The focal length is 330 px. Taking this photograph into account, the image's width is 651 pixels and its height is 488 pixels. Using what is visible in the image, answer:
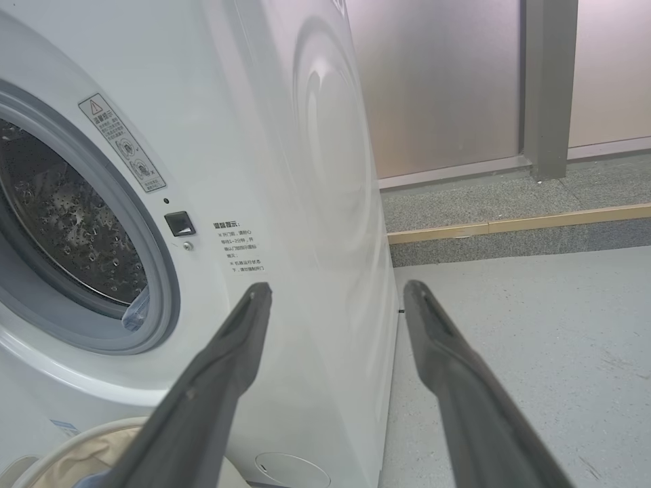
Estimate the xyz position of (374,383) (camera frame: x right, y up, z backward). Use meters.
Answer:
(0.075, -0.215, -0.512)

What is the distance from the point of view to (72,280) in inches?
20.56

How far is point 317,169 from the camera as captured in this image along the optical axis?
35.0cm

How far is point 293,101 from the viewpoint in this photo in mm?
303

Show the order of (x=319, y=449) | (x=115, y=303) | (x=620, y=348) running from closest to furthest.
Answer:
1. (x=319, y=449)
2. (x=115, y=303)
3. (x=620, y=348)

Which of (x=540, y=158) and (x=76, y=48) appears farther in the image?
(x=540, y=158)

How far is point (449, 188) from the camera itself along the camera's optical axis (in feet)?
3.66

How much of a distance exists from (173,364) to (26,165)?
0.34m

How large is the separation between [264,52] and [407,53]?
3.018 feet

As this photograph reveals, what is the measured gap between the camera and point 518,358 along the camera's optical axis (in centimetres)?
63.4

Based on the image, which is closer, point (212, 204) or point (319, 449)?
point (212, 204)

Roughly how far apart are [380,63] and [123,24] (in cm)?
98.1

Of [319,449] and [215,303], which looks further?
[319,449]

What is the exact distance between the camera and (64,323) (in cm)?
47.1

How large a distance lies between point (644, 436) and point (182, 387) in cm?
68.5

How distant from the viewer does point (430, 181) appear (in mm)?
1137

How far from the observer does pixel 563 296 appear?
0.73m

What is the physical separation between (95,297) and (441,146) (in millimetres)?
1061

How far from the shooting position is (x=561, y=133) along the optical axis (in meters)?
0.94

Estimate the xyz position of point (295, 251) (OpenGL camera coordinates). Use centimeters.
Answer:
(-2.6, -0.6, -28.8)

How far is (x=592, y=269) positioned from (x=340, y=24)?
796mm

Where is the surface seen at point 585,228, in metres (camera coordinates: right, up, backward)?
(0.666, 0.039, -0.822)

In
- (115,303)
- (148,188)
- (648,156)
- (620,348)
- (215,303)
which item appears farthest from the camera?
(648,156)
